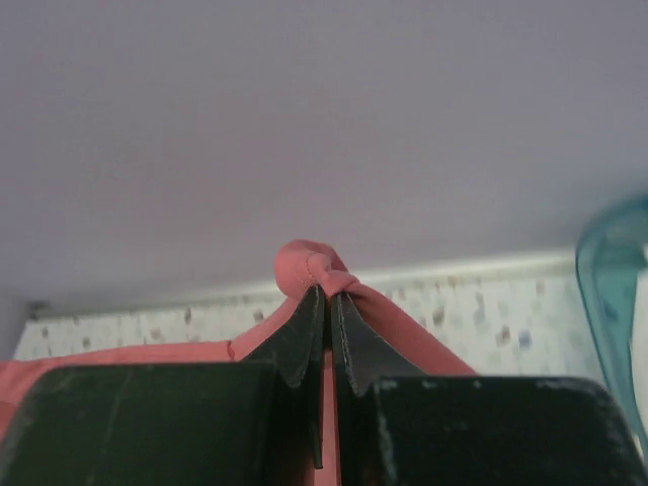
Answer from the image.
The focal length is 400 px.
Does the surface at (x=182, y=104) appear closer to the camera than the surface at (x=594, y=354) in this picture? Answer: Yep
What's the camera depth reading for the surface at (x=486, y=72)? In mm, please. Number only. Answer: 264
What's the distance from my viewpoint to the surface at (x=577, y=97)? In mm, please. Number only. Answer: 280
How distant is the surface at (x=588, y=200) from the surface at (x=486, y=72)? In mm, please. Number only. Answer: 211
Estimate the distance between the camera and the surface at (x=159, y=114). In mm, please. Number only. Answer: 307
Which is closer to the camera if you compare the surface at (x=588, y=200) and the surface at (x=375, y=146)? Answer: surface at (x=375, y=146)
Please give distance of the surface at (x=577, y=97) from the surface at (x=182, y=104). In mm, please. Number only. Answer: 287
